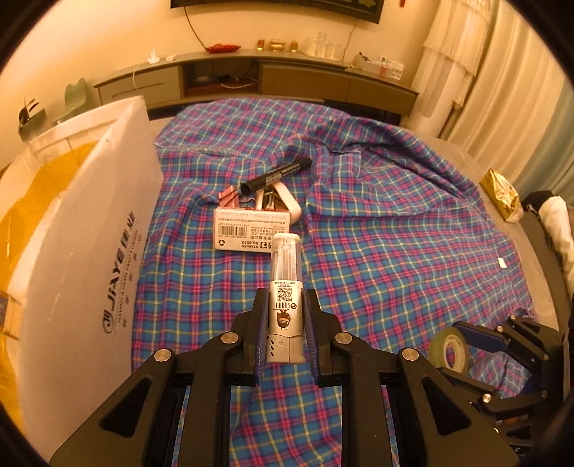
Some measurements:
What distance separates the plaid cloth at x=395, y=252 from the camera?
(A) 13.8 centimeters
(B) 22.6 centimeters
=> B
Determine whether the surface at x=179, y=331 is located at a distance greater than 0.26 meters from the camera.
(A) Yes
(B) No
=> B
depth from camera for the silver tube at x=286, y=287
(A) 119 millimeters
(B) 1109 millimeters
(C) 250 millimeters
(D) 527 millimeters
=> A
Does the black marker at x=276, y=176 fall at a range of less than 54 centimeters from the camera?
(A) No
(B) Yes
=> B
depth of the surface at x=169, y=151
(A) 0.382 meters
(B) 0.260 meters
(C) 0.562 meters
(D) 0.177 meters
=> B
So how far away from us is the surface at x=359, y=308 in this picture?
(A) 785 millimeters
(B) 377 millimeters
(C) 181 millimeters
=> C
